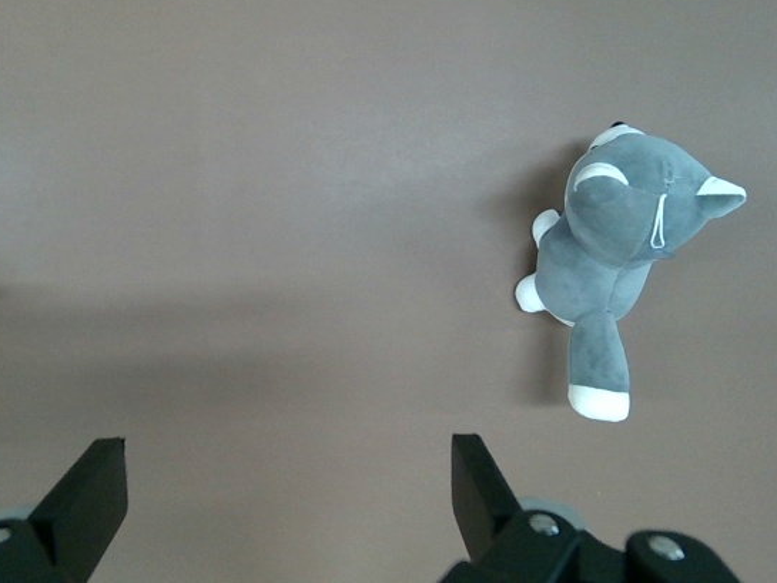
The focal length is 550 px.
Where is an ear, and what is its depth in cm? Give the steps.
Pixel: (719, 197)
Edges: (706, 182), (733, 209)
Span in pixels = sqrt((733 - 706)**2 + (209 - 182)**2) = 38 px
Physical span ~ 3.2 cm
Depth = focal length * physical span / span in pixels = 550 * 3.2 / 38 = 46.3 cm
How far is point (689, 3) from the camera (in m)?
0.59
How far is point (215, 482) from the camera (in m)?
0.62
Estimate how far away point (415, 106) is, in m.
0.59
